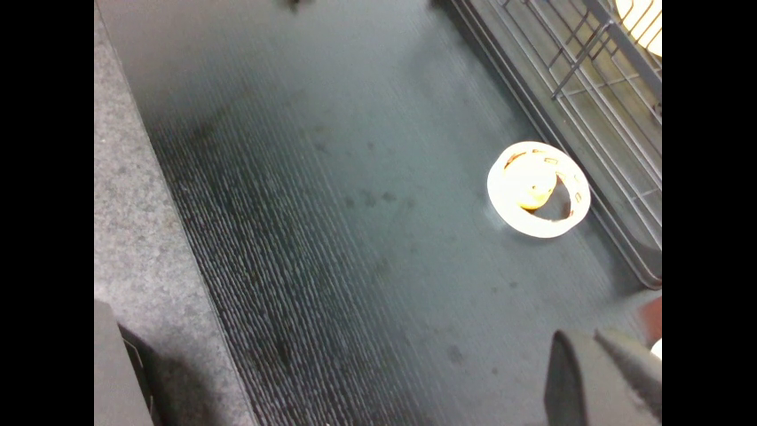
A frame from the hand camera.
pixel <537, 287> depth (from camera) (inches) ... 18
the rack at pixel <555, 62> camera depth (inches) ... 23
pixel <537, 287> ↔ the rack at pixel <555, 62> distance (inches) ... 10
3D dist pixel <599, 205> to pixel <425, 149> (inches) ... 7
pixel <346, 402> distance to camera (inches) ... 15
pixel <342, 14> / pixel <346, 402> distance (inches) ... 15
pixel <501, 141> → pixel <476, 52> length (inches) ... 4
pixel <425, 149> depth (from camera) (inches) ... 20
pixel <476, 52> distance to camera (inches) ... 22
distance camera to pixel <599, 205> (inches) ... 20
